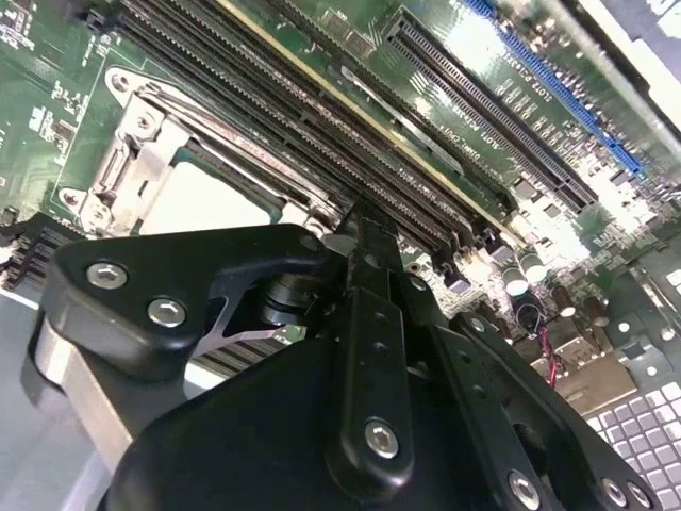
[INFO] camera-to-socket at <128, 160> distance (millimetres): 149
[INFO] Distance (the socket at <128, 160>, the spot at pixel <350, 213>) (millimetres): 82
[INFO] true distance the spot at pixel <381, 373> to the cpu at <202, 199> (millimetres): 105
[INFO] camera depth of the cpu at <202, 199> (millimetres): 155
